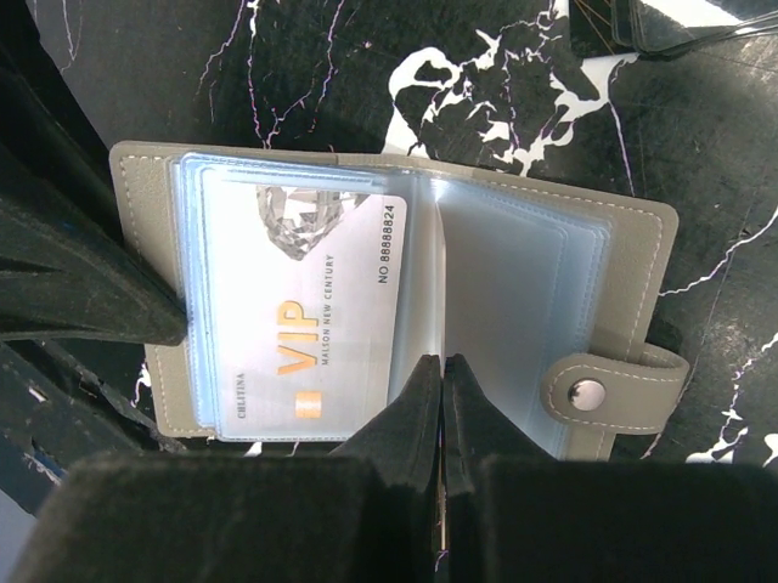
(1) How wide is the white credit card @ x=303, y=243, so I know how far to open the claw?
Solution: 5.7 cm
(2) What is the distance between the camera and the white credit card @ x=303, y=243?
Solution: 15.9 cm
